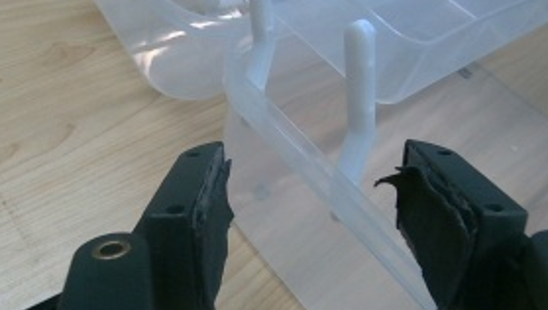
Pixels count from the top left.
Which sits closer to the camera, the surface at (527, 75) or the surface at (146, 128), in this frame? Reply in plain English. That would be the surface at (146, 128).
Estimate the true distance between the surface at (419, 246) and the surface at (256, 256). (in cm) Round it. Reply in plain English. Roughly 15 cm in a straight line.
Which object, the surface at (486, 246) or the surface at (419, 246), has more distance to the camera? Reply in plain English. The surface at (419, 246) is farther.
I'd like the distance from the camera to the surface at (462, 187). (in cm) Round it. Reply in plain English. Approximately 9 cm.
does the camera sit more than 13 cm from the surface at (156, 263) no
